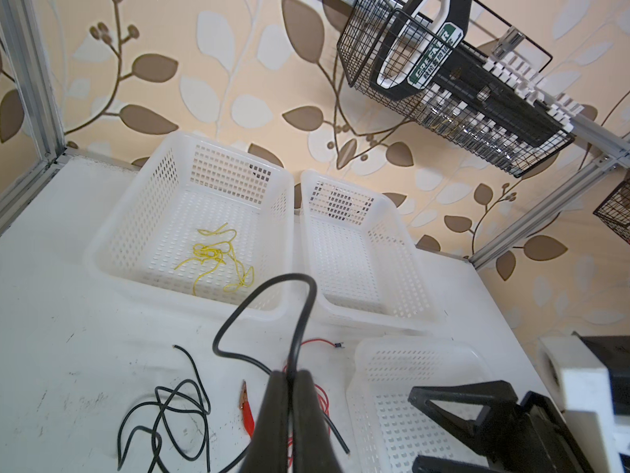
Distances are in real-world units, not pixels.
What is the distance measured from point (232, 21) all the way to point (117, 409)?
54.9cm

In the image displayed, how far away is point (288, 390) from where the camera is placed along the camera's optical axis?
86 mm

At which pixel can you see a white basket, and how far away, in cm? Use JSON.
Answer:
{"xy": [142, 221], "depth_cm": 40.3}

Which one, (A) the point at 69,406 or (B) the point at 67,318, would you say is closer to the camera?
(A) the point at 69,406

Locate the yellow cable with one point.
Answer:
[216, 253]

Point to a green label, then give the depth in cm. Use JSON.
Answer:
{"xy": [434, 67], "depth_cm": 37.0}

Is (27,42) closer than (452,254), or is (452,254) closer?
(27,42)

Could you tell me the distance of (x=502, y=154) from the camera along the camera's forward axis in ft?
1.513

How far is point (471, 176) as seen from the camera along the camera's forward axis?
0.708 meters

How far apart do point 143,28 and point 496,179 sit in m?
0.829

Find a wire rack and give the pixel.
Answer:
(487,135)

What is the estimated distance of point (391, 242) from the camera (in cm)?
64.8

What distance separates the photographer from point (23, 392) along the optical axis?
0.873 feet

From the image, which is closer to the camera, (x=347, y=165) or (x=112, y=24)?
(x=112, y=24)

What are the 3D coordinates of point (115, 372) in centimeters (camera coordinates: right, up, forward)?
(-25.7, -16.4, 31.6)

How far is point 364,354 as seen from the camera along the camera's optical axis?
1.228ft

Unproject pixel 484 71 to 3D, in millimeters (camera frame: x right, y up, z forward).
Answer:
(225, 206, 375)

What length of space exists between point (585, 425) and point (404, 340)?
0.811 feet

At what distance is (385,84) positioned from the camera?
38.4 cm

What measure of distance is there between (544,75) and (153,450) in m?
0.856

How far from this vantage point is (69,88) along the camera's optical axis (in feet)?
1.470
